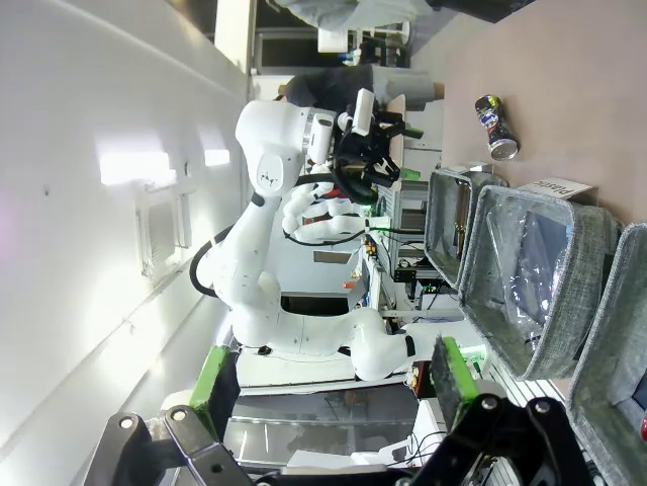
Query: If I'm looking through this camera, how far away is point x=173, y=155?
Result: 10.0 feet.
Query: What is the distance between the camera and point x=286, y=382?
Result: 13.2 feet.
Query: Seen from the camera, which is farther off, point x=223, y=151 or point x=123, y=323?
Result: Point x=223, y=151.
Query: Point x=242, y=93: more than 30 feet from the lens or not? Reply YES or NO.
Result: NO.
Query: Which of point x=514, y=338 and point x=383, y=126 is at the greater distance from the camera?
Result: Point x=383, y=126.
Query: what's the real distance point x=223, y=151 to point x=514, y=338
Result: 14.7 feet.
